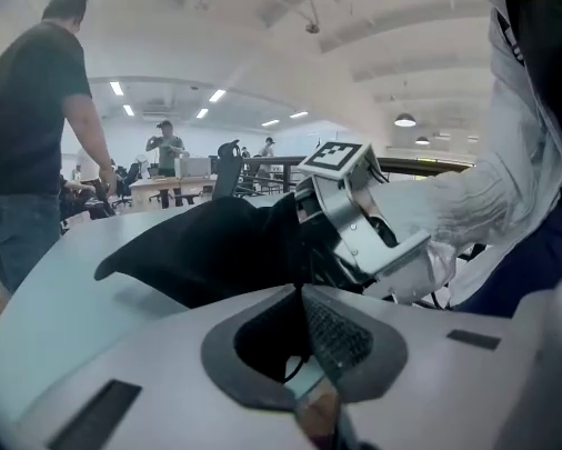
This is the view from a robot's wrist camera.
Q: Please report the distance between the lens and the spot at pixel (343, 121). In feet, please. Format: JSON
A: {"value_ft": 12.0}
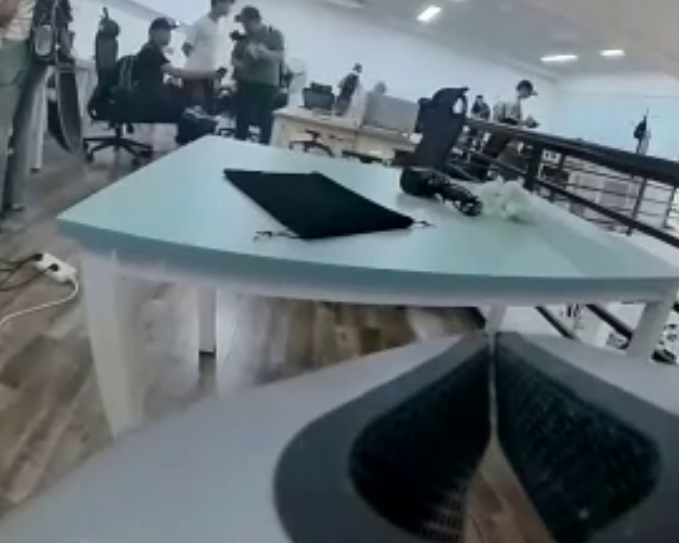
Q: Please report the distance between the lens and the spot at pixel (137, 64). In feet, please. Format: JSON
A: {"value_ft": 9.5}
